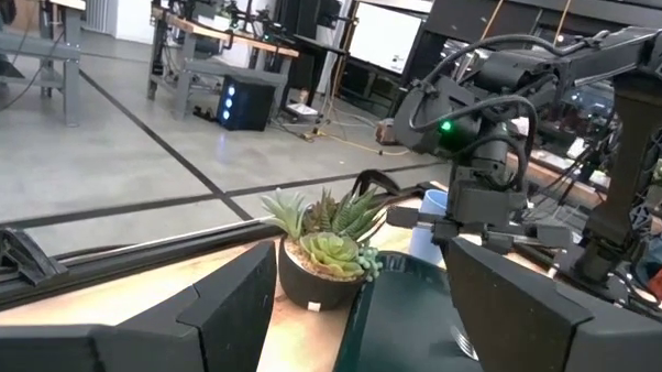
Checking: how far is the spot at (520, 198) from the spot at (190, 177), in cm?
204.5 centimeters
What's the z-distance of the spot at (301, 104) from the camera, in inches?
161.2 inches
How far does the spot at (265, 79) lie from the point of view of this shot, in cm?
327.0 centimeters
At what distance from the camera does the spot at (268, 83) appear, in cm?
321.1 centimeters
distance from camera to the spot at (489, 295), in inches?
3.3 inches
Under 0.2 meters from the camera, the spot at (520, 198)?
nope
